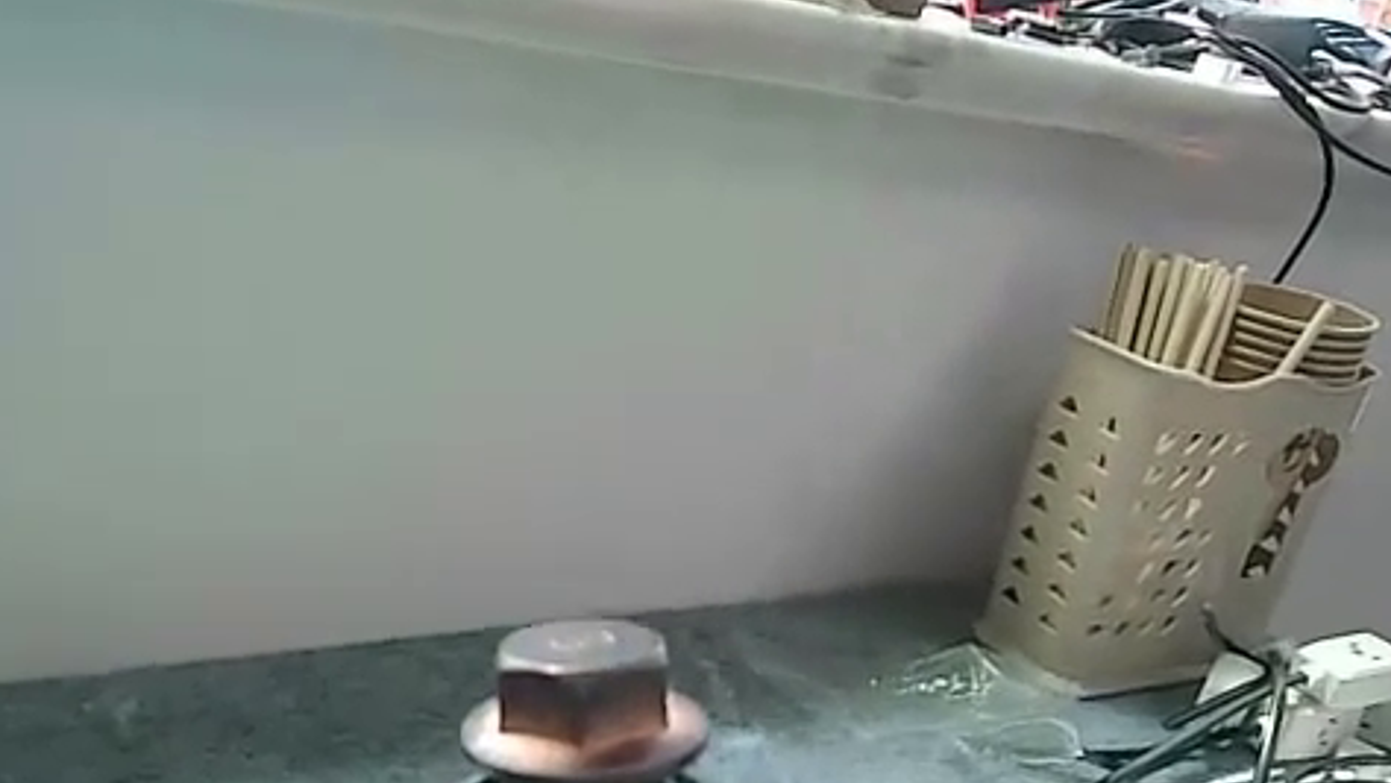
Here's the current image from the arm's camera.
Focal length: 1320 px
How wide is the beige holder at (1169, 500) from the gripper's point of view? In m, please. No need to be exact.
~0.15 m.

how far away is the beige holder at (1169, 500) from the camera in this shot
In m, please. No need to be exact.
~0.61 m.

